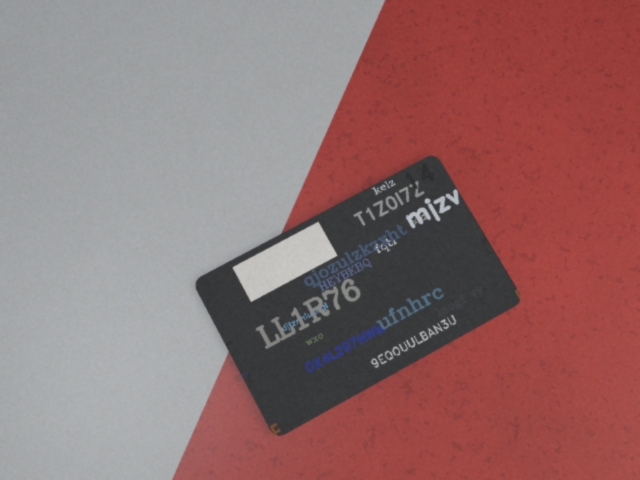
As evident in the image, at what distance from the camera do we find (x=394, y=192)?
0.31 metres

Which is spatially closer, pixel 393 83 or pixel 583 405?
pixel 583 405

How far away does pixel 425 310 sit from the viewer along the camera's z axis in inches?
11.76

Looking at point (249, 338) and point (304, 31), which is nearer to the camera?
point (249, 338)

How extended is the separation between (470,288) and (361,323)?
1.38 inches

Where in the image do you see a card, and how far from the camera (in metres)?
[356,294], 0.300 metres

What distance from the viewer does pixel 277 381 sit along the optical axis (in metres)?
0.29

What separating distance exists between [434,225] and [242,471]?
0.09m

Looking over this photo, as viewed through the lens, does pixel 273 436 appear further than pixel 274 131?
No

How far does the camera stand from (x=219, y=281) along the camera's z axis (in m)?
0.30

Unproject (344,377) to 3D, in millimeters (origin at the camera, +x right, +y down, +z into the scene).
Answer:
(7, 41, 294)

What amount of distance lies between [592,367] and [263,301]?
0.10m

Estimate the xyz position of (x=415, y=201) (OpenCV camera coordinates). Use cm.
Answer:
(3.0, -1.2, 30.6)

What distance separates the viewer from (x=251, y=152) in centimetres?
31.0

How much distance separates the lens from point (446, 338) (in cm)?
29.7

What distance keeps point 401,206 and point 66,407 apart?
4.64 inches

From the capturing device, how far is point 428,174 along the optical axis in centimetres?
30.8

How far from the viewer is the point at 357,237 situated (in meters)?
0.30
